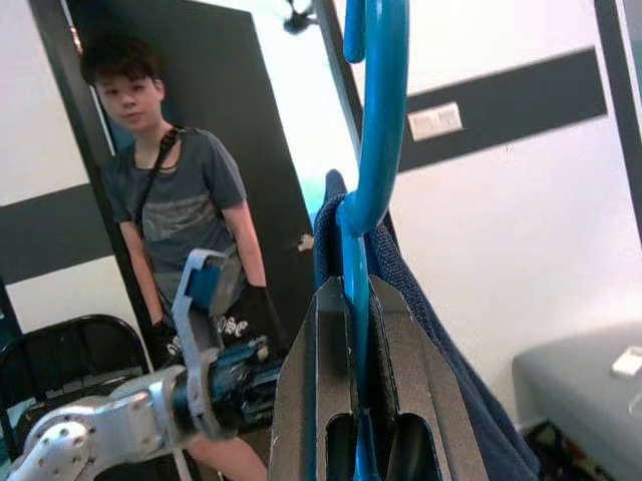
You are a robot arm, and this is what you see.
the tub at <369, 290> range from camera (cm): no tub in this image
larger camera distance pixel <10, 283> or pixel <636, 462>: pixel <10, 283>
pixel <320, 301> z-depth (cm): 8.7
